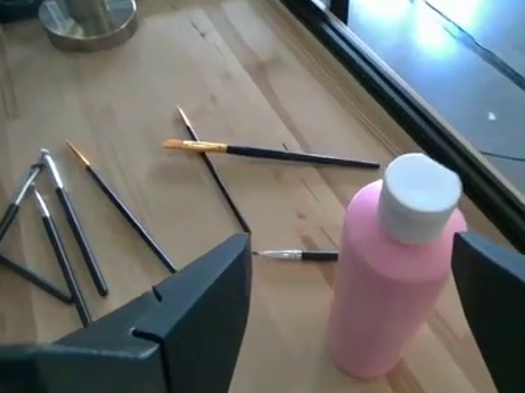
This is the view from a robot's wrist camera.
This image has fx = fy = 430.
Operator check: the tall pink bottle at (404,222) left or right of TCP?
Right.
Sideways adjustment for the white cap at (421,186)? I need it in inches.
Right: 1.0 in.
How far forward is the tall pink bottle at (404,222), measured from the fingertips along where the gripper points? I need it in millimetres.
38 mm.
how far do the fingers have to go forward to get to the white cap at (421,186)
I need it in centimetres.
4.1 cm.
